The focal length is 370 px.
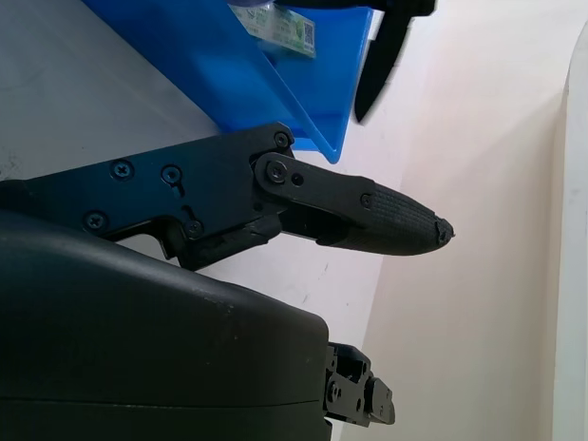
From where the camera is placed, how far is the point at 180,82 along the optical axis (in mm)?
211

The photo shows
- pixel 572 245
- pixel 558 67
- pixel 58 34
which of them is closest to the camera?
pixel 58 34

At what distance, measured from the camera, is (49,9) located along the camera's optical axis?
0.162 metres

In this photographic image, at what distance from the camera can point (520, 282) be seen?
19.35 inches

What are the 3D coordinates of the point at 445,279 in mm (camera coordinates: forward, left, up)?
(526, -215, -85)

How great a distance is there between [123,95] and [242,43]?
74mm

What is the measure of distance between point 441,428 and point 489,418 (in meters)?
0.060

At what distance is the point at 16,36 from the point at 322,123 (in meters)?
0.169

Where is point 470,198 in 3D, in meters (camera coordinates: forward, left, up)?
(0.553, -0.266, 0.034)

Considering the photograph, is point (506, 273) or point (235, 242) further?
point (506, 273)

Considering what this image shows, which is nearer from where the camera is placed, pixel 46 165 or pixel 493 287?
pixel 46 165

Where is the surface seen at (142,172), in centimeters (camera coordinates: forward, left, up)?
(7.1, 2.9, 0.9)

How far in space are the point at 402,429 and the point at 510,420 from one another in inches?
5.17

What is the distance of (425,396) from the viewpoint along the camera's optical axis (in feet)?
1.591

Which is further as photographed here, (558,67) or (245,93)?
(558,67)

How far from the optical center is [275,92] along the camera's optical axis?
18.8 cm

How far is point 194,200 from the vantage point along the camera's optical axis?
0.246 ft

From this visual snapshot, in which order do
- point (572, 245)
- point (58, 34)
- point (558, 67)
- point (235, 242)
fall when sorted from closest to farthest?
point (235, 242), point (58, 34), point (572, 245), point (558, 67)

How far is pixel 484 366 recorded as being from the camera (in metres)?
0.474

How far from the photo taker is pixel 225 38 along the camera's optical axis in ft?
0.524

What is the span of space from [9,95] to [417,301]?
503 millimetres

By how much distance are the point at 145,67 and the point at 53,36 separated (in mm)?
44

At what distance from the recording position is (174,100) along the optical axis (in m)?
0.217
